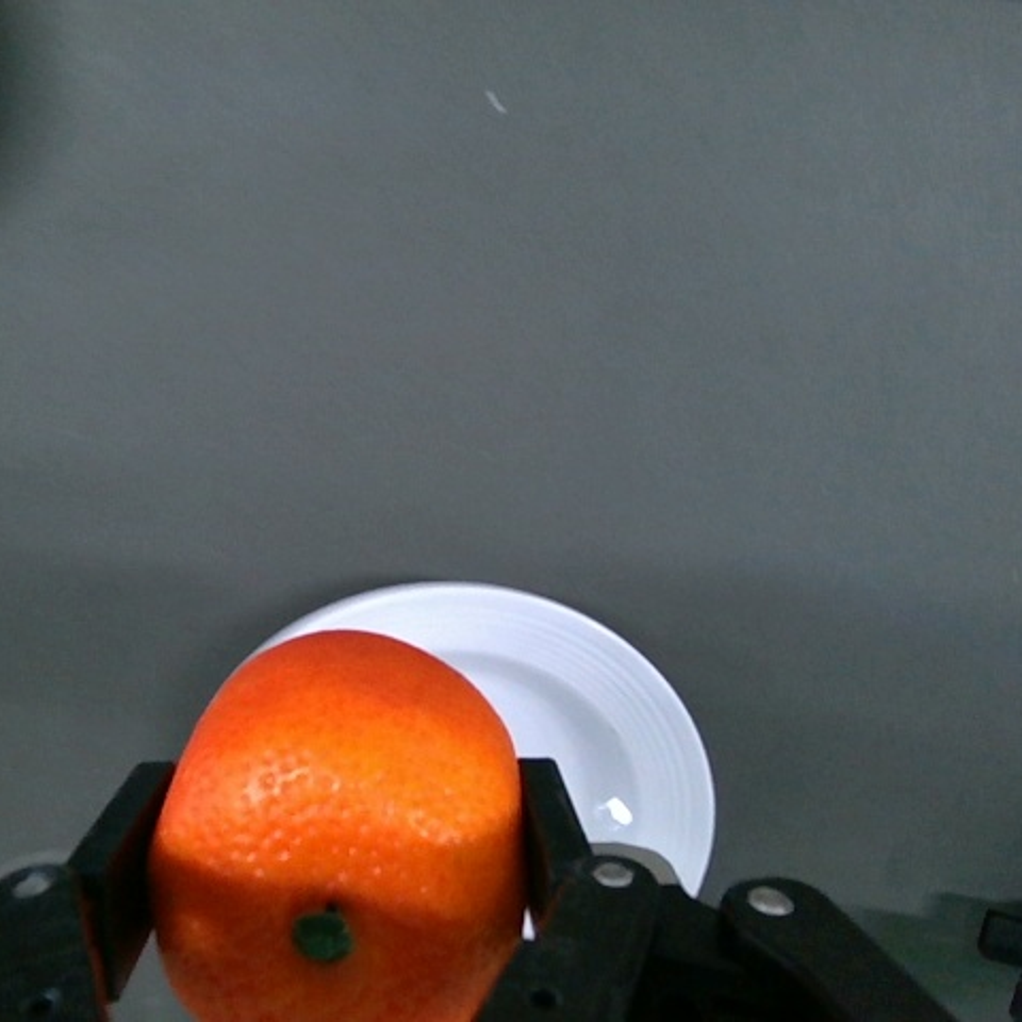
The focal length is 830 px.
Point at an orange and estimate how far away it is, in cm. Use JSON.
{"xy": [335, 861], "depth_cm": 12.0}
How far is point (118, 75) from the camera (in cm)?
30.6
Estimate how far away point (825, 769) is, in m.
0.379
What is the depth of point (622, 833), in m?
0.361
